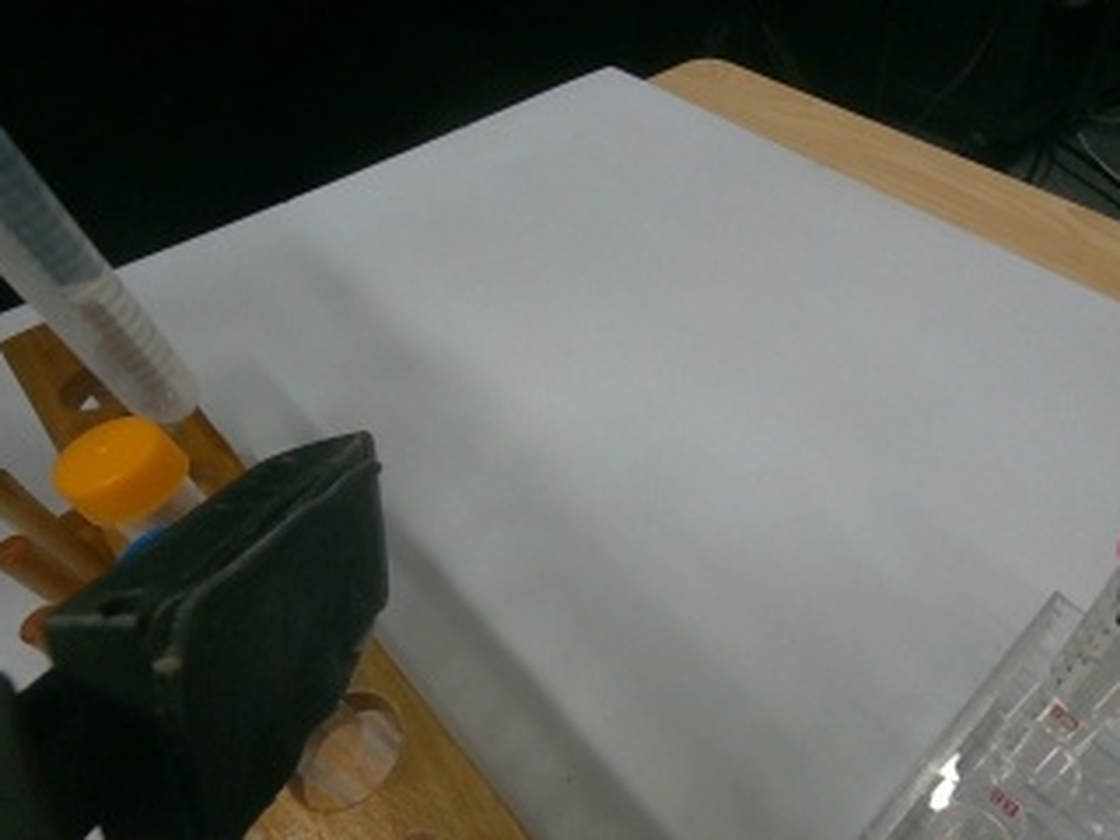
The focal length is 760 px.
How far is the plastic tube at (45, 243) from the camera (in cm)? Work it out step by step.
Physical span ≈ 1.5 cm
Edge pixels: (5, 275), (71, 223)
Apparent span = √((71 − 5)² + (275 − 223)²) = 84 px
Distance = focal length × physical span ÷ apparent span = 760 × 1.5 ÷ 84 = 13.6 cm
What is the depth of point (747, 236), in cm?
40.8
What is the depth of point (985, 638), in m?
0.25
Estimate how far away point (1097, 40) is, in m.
1.39
